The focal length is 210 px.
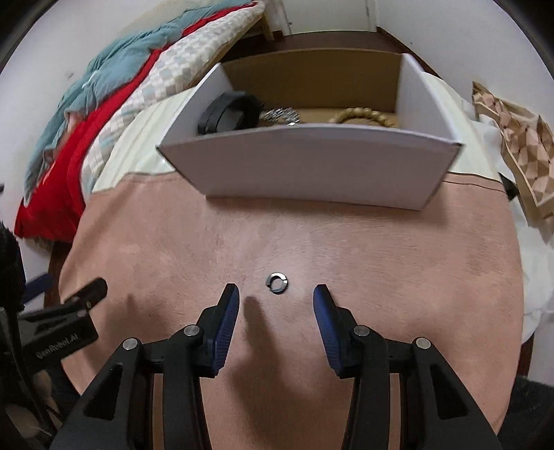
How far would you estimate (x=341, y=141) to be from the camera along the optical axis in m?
0.092

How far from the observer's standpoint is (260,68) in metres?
0.157

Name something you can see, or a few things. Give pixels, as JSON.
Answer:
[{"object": "ring", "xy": [276, 283]}]

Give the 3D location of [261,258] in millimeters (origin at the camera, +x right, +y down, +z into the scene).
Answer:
(-10, 16, 147)

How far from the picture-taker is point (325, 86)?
0.164m

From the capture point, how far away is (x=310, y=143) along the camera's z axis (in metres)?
0.098

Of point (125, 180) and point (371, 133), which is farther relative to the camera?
point (125, 180)

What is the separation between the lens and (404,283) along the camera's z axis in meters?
0.116

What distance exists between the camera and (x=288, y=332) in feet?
0.408

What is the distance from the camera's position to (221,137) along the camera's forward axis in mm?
103

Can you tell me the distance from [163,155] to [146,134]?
0.741ft

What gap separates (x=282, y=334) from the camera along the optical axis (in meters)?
0.125

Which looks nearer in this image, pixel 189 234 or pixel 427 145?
pixel 427 145

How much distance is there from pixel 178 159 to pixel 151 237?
0.306 ft

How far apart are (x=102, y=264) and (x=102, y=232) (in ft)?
0.146

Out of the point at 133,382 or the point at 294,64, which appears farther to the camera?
the point at 294,64

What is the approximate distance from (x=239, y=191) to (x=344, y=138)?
93 mm

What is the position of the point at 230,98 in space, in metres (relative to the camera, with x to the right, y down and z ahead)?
(-0.037, -0.113, 0.148)
